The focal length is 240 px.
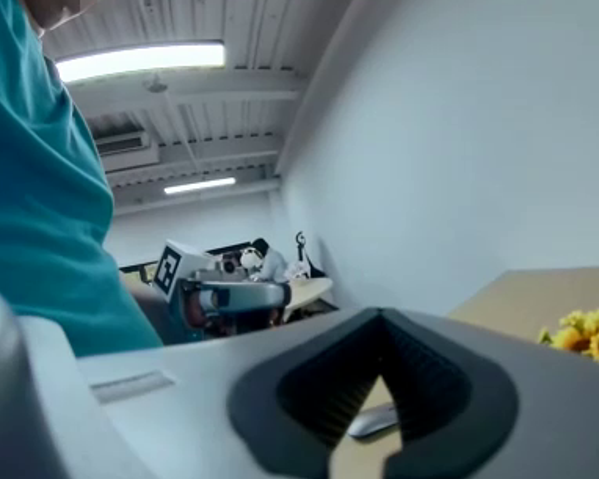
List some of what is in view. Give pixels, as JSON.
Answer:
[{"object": "computer mouse", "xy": [373, 424]}]

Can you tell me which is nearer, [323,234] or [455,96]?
[455,96]

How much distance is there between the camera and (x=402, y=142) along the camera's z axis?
1.205 m

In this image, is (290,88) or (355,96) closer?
(355,96)

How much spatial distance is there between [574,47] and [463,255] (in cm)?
101.1

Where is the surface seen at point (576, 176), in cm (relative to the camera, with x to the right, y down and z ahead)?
(85.1, -16.8, 39.4)

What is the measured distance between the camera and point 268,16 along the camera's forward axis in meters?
1.561

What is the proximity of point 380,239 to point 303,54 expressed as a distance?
2040mm

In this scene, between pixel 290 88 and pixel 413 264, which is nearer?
pixel 413 264

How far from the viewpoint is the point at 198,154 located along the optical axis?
3.781m

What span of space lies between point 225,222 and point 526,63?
209.20 inches

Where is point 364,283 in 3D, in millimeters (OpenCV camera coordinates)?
(599, 431, 2214)

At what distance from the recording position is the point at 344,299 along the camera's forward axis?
115.00 inches

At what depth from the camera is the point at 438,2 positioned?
2.103 feet

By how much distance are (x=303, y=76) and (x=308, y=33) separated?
1.740 ft

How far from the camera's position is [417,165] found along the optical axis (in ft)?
3.721

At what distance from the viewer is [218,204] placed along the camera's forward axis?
5.190m

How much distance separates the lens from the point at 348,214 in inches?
84.72
